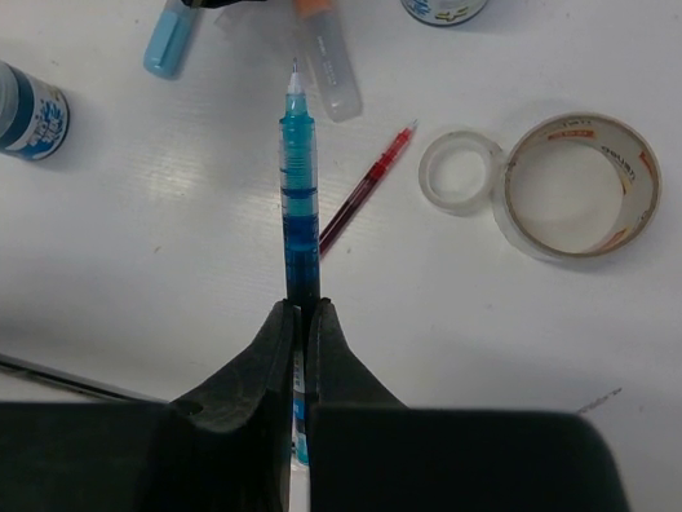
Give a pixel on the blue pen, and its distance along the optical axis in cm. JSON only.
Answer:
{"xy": [300, 189], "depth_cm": 12.9}

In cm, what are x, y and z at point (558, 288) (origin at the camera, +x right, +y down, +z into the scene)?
(14.0, 2.1, 33.0)

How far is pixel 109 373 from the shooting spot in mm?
380

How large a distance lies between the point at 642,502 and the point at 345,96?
1.053ft

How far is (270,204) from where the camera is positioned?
363mm

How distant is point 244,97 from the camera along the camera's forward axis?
36.9 cm

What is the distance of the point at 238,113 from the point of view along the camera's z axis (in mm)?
369

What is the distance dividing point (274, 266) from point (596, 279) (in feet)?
0.699

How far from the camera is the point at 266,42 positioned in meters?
0.367

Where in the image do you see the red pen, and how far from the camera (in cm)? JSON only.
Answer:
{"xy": [366, 186], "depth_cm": 35.0}

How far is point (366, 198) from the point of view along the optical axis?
352 millimetres

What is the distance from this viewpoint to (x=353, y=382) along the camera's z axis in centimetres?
8.7

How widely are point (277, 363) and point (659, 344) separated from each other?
30.8 cm

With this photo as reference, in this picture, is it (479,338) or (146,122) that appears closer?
(479,338)

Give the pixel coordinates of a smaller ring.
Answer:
(457, 172)

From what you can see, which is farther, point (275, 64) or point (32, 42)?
point (32, 42)

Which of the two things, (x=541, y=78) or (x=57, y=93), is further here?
(x=57, y=93)

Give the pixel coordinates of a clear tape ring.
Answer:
(580, 186)

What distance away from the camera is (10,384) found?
1.277 feet

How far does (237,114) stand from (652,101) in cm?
27.9

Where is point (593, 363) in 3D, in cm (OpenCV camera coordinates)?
(16.0, 6.8, 32.5)
